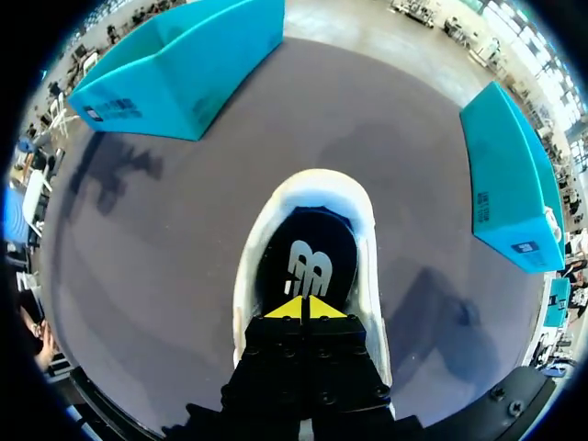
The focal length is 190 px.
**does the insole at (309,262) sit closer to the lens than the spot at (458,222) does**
Yes

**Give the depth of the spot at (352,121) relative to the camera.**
230 mm

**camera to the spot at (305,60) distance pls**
252 mm

